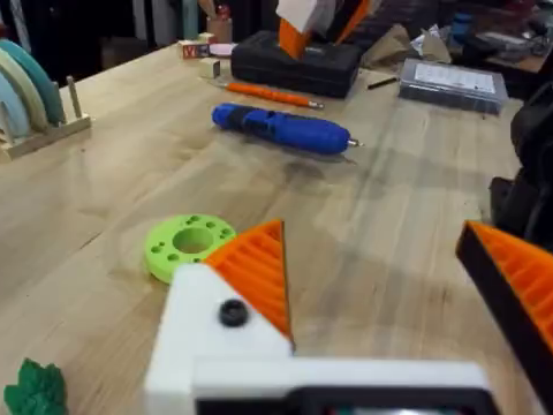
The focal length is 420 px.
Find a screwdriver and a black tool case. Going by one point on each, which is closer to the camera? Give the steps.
Screwdriver: at (304, 133), depth ≈ 58.2 cm
Black tool case: at (322, 74), depth ≈ 76.6 cm
Compare the depths: 58.2 < 76.6
Answer: screwdriver
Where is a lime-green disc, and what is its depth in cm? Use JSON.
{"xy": [183, 240], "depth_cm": 41.1}
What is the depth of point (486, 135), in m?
0.70
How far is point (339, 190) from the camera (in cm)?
52.5
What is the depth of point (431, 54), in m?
1.12
